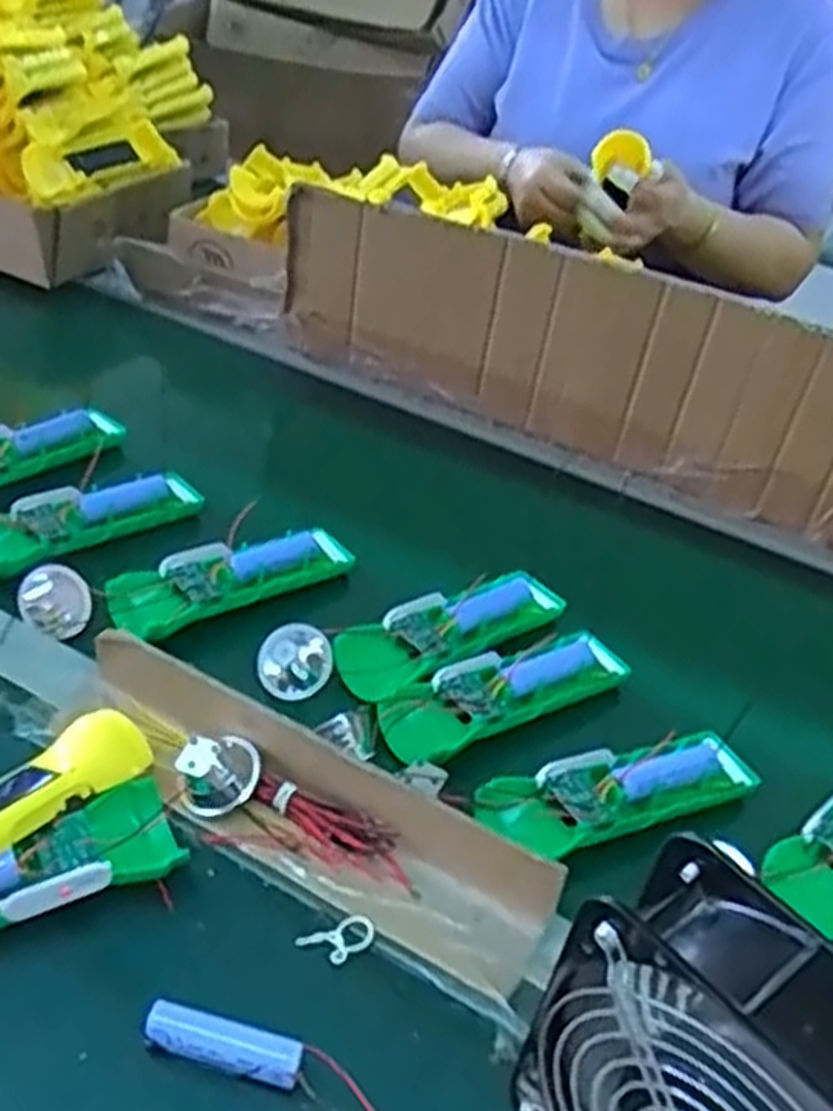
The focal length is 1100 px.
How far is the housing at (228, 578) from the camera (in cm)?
70.1
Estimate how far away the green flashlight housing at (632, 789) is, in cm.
58.5
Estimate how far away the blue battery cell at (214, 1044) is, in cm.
45.4
